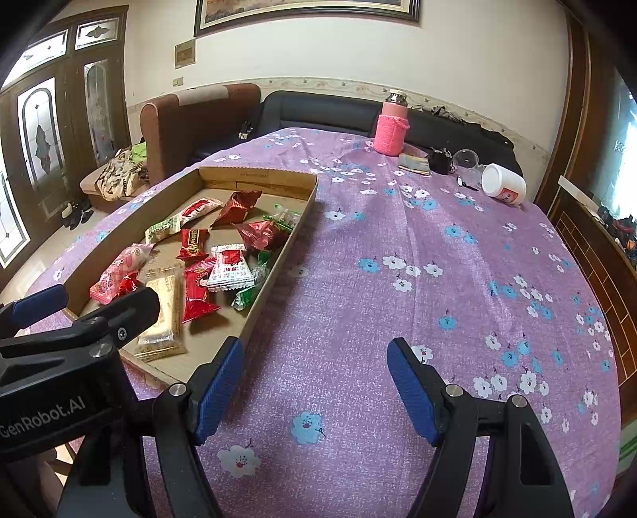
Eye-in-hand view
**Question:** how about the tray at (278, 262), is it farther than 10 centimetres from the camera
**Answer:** Yes.

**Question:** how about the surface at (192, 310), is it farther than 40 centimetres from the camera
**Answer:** No.

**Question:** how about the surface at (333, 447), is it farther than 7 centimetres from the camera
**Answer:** Yes.

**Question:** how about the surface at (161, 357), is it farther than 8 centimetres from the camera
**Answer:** Yes.

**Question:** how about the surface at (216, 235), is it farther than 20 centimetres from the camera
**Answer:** Yes.

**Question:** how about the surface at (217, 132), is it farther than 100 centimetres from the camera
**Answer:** Yes.

